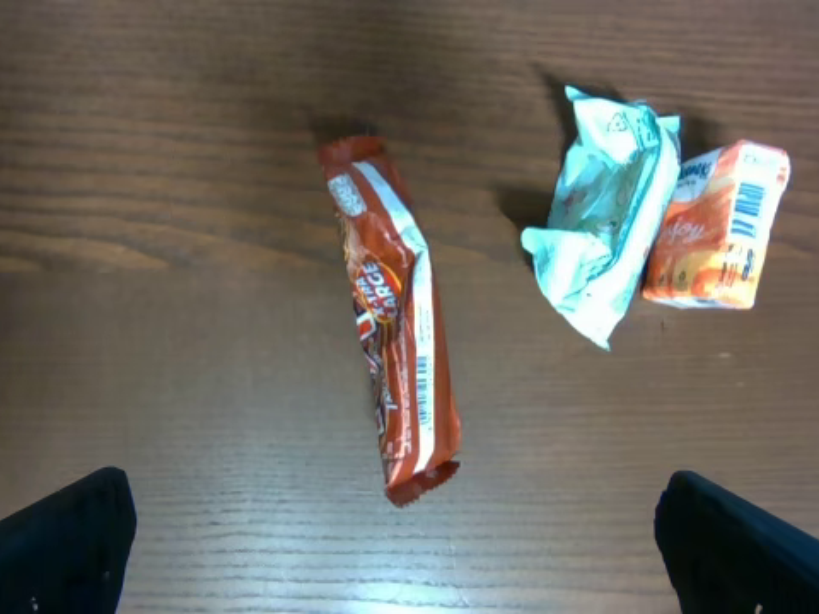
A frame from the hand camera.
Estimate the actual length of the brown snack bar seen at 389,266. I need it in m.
0.166 m

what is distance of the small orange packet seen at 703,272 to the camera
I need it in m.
0.248 m

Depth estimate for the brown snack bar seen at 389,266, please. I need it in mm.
256 mm

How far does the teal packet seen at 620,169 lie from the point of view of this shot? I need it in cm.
25.6 cm

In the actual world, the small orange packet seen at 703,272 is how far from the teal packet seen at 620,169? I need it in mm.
60 mm

